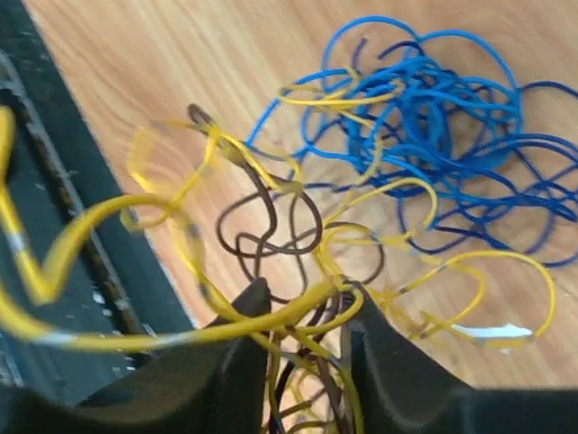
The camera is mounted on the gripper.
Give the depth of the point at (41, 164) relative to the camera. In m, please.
0.314 m

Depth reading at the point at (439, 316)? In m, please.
0.221 m

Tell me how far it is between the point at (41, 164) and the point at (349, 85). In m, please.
0.177 m

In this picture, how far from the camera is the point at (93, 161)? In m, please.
0.302 m

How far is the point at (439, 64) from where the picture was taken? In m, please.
0.227 m

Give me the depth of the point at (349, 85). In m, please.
0.241 m

